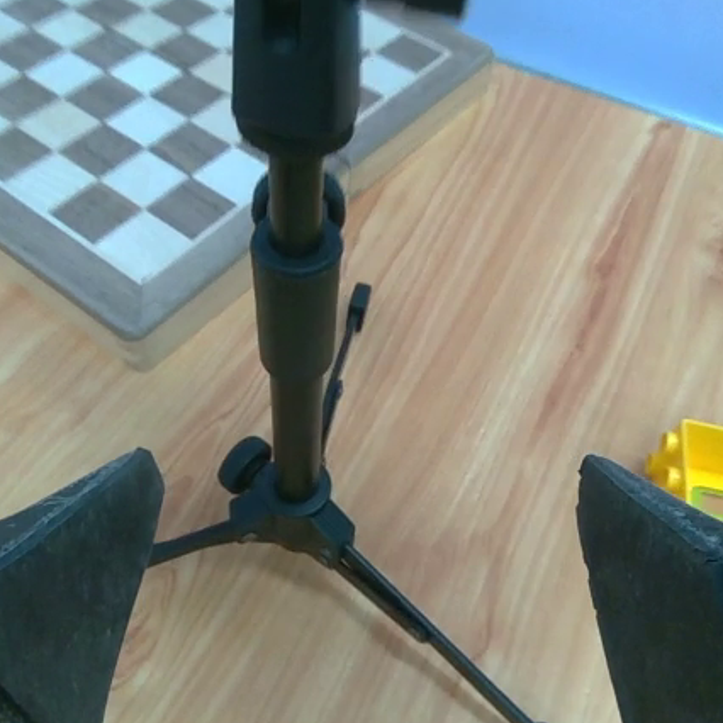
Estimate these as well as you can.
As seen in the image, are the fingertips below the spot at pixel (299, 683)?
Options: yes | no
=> no
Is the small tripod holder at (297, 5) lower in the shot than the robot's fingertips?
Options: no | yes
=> no
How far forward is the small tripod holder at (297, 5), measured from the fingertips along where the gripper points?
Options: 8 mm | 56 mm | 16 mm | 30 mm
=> 30 mm
